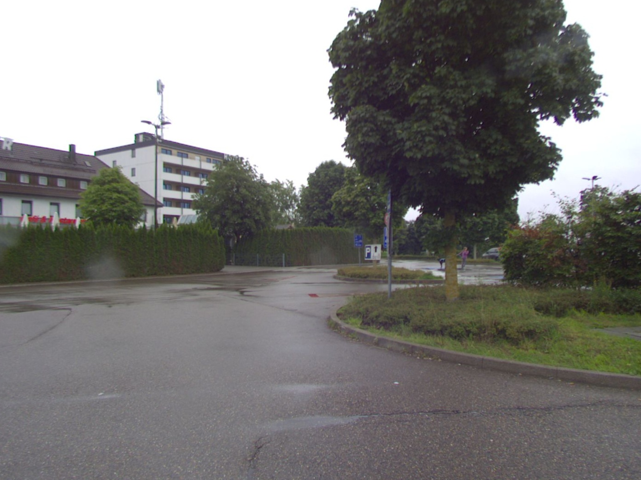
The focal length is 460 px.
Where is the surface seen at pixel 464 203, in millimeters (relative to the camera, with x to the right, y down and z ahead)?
(2545, -636, 8110)

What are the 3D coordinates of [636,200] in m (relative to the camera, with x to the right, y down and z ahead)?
(6.87, -0.84, 10.00)

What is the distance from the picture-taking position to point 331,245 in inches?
1576

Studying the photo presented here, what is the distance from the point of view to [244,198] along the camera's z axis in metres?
34.3

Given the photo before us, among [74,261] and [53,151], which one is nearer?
[74,261]

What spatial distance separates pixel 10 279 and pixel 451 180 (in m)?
23.4

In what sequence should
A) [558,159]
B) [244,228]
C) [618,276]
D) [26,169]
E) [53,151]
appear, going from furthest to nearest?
[53,151], [26,169], [244,228], [618,276], [558,159]

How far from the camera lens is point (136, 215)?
28.9 metres

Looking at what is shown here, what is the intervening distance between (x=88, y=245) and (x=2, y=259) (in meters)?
3.95

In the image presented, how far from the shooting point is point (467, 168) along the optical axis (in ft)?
22.9

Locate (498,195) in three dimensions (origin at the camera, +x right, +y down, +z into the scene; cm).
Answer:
(318, -78, 818)

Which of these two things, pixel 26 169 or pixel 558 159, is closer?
pixel 558 159

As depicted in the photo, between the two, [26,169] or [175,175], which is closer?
[26,169]

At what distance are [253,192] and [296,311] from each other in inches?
1024

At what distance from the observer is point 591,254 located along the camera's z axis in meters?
10.4

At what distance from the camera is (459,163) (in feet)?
22.4

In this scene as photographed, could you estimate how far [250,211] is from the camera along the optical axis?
34828mm

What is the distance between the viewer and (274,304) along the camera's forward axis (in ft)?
39.5

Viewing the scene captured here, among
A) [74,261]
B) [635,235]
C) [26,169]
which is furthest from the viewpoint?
[26,169]

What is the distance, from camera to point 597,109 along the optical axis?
281 inches

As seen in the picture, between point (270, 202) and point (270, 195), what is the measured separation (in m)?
1.81

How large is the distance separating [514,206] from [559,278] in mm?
3473

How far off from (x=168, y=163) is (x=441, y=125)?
7519cm
